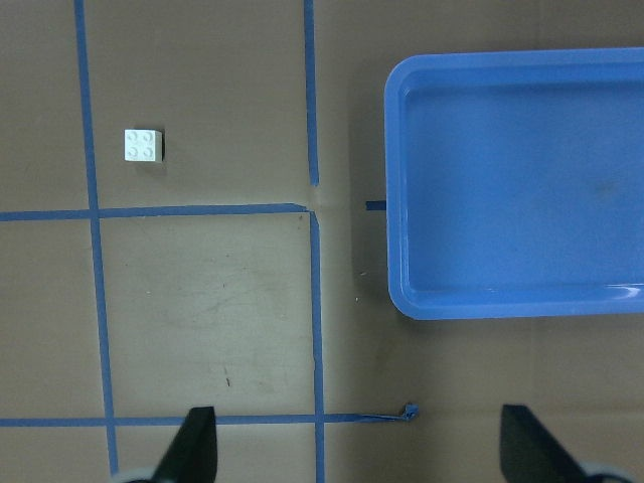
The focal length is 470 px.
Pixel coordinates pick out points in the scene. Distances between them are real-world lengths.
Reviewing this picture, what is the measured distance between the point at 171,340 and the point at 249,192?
189 mm

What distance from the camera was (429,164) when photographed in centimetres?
49.7

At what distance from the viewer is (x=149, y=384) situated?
0.532m

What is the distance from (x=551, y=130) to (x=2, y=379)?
67.1cm

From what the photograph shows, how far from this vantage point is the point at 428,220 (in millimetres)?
503

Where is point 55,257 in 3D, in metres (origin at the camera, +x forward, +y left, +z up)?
(0.518, 0.299, -0.015)

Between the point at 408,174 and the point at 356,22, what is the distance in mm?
166

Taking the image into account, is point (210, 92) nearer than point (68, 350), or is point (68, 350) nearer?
point (210, 92)

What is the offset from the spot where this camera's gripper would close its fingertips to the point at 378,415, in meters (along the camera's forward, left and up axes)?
(0.369, -0.049, -0.137)

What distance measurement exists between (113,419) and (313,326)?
0.842 ft

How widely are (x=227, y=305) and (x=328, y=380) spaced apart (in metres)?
0.142

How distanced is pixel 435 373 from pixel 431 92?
307mm

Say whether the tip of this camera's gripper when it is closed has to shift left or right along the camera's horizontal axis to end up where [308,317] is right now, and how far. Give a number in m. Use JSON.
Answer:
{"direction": "left", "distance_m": 0.030}

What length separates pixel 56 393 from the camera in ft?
1.756

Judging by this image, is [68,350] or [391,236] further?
[68,350]

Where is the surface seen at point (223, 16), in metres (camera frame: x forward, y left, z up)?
(0.487, 0.105, 0.237)

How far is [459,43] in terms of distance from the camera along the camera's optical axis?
0.484 m

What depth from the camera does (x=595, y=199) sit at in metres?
0.498

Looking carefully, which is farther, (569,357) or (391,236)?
(569,357)

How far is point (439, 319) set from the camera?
0.486m

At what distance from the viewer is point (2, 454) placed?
544mm

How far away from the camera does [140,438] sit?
0.539m

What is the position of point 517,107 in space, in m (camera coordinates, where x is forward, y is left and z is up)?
(0.489, -0.202, 0.143)

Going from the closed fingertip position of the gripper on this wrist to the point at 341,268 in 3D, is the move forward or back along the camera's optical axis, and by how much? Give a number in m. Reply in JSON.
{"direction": "forward", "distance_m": 0.353}

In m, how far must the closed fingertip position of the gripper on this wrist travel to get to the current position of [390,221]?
0.329
